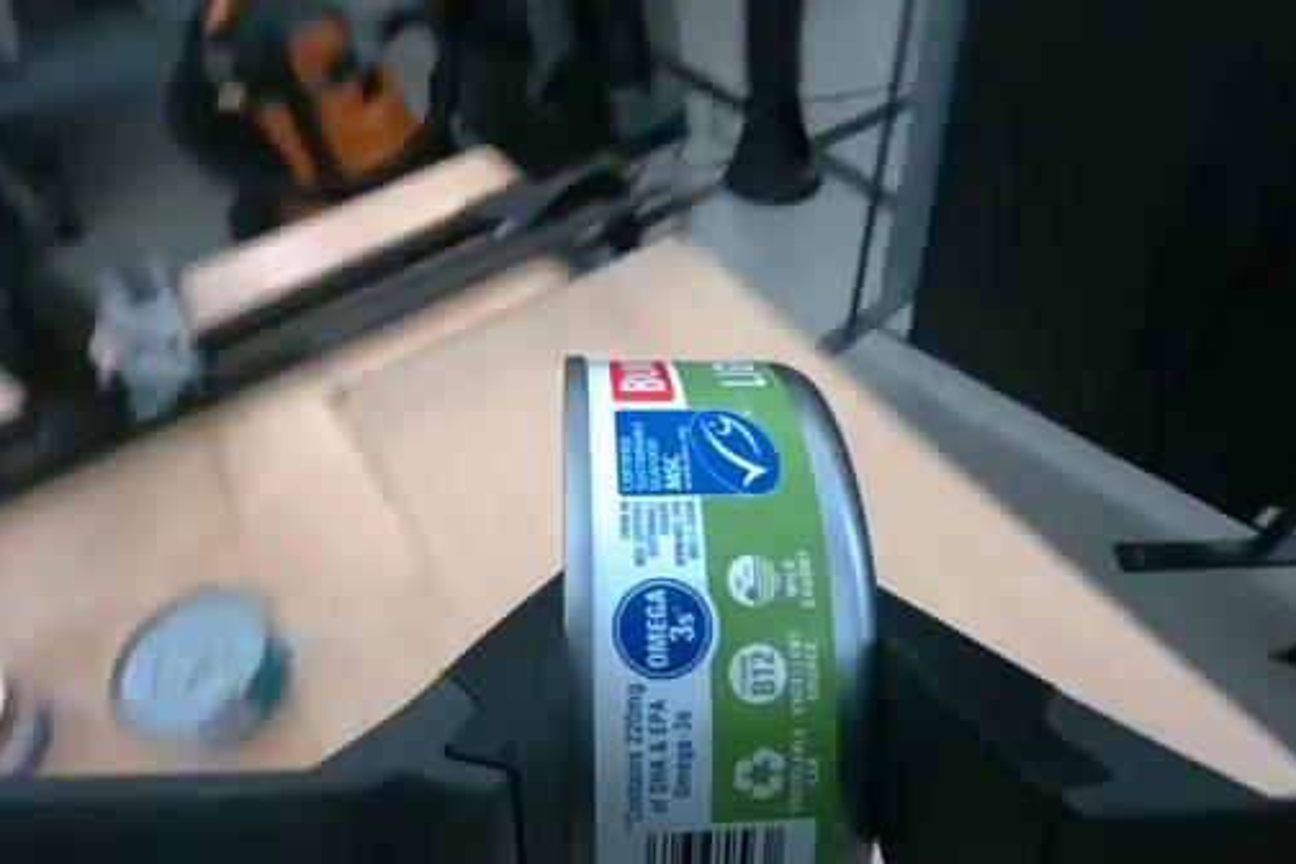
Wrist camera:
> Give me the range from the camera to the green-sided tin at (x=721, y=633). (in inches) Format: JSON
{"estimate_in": 3.3}
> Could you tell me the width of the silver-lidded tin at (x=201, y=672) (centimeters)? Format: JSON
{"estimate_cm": 9.1}
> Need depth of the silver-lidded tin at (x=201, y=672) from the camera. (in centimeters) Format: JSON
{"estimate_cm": 44.7}
